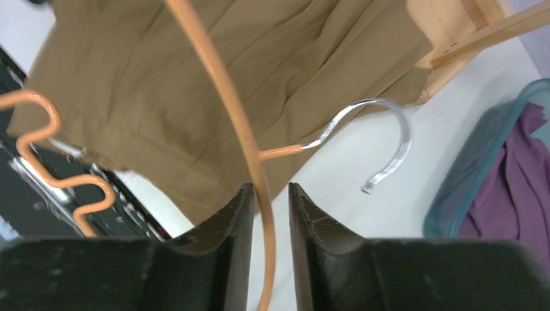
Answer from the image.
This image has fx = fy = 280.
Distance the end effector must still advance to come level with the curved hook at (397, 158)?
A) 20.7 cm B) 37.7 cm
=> A
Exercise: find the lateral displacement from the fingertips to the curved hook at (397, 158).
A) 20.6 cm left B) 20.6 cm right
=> B
